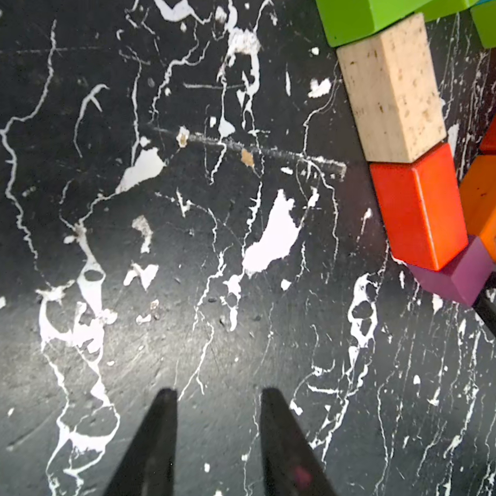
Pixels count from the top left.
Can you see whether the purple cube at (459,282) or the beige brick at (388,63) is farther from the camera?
the purple cube
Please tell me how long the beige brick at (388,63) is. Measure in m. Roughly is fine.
0.06 metres
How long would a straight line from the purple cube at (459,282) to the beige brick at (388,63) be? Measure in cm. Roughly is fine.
12 centimetres
